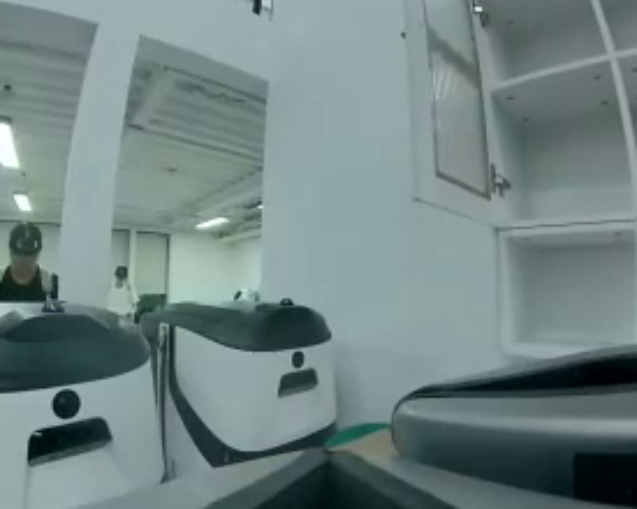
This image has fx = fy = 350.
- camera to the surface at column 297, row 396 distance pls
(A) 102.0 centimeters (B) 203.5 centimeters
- A
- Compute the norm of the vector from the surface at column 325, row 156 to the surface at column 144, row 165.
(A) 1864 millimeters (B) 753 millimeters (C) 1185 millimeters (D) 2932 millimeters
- D
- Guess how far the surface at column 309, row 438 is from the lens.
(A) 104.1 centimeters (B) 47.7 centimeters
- A
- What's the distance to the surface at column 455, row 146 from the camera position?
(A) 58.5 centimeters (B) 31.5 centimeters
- A
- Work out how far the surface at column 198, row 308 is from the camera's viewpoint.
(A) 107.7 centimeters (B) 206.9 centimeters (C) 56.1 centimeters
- A
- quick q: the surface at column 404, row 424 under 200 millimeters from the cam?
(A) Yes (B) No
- A
